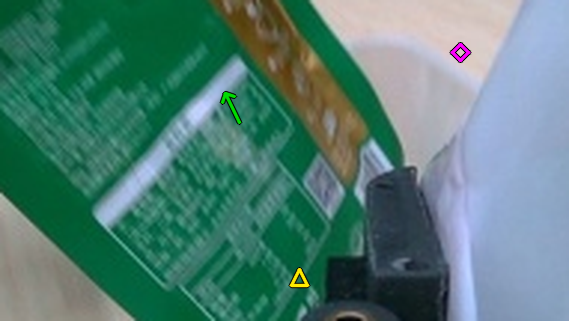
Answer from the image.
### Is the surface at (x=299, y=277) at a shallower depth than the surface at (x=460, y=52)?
Yes.

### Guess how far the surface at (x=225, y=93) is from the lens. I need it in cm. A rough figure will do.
Approximately 24 centimetres.

